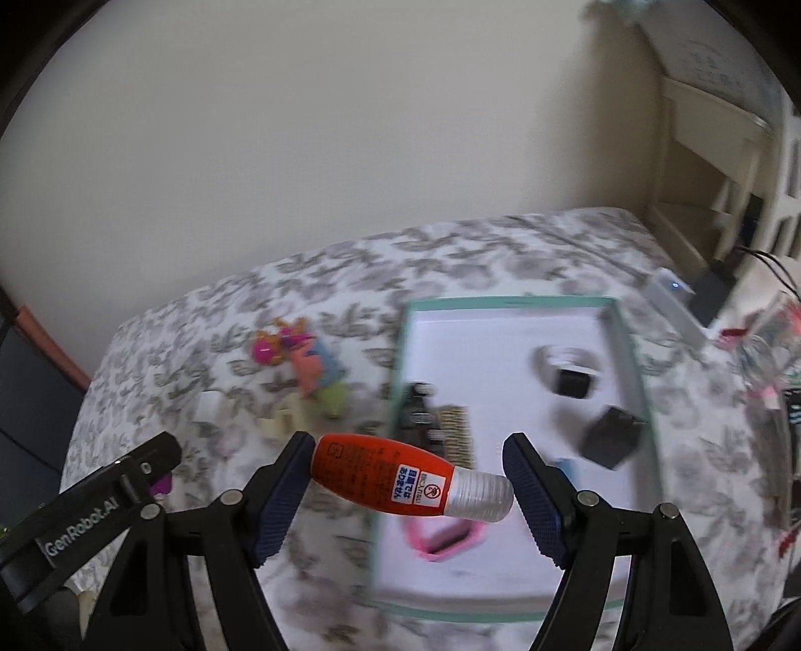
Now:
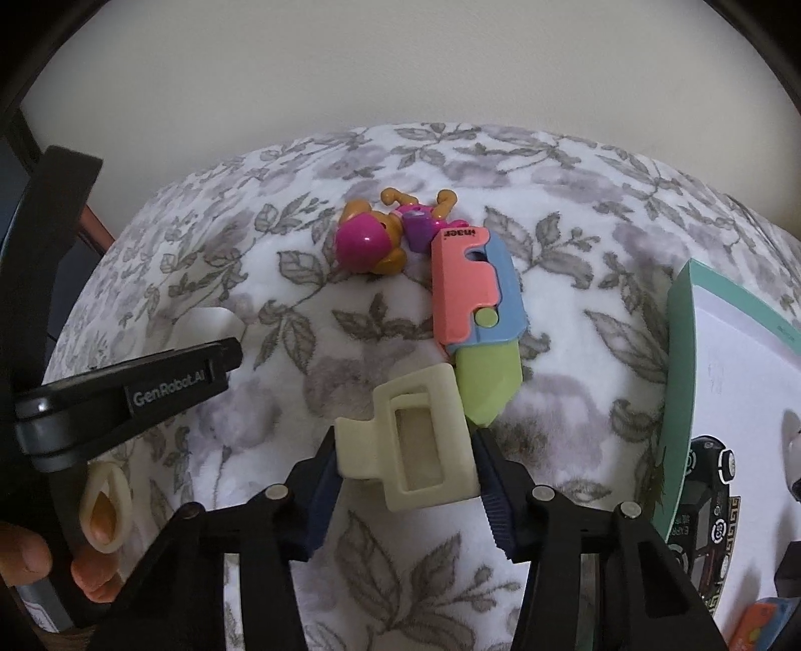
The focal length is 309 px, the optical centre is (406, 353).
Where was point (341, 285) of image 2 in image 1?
[262, 371]
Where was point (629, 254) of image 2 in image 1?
[395, 309]
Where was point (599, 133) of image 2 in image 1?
[399, 222]
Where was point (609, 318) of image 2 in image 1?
[377, 349]
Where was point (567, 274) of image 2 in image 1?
[358, 335]
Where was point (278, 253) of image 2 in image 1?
[228, 363]
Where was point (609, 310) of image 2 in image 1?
[378, 345]
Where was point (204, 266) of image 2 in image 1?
[187, 377]
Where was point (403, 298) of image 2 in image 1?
[289, 370]
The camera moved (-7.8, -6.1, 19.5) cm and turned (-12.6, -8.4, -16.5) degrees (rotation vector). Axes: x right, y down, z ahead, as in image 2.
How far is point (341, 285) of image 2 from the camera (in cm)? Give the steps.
Same point in image 1: (262, 371)
Lens distortion: too large to triangulate
Depth by eye: about 18.2 cm
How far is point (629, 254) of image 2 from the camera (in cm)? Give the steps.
Same point in image 1: (395, 309)
Lens distortion: too large to triangulate
Depth by eye: about 15.4 cm
